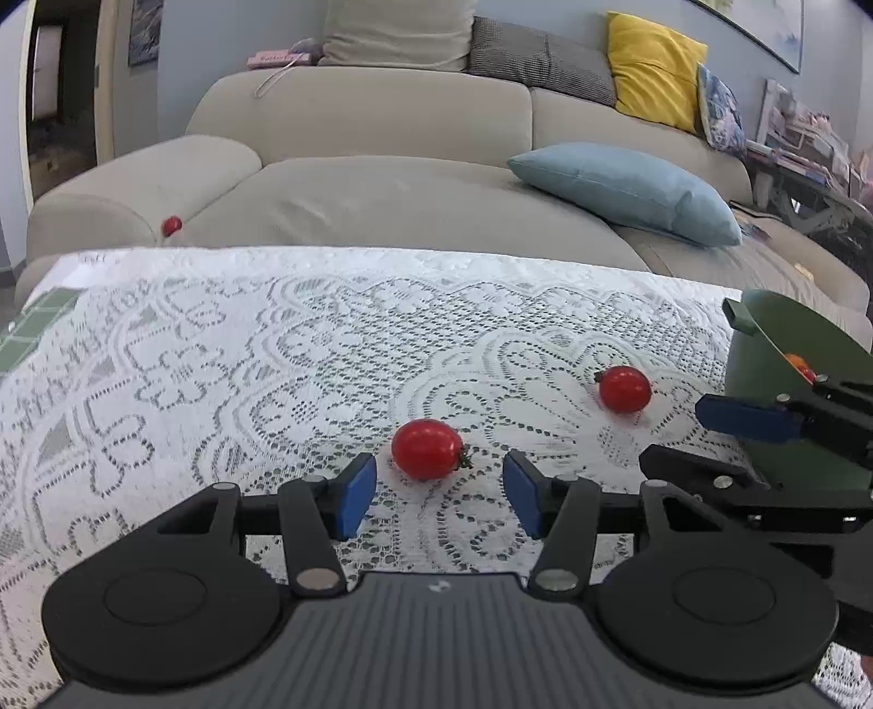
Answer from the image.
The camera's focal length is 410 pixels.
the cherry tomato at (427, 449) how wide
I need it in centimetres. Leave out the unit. 3.3
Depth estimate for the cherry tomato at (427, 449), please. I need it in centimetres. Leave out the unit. 17.6
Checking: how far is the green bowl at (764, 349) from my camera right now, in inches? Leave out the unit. 7.0
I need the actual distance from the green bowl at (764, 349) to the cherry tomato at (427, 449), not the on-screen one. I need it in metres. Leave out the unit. 0.197
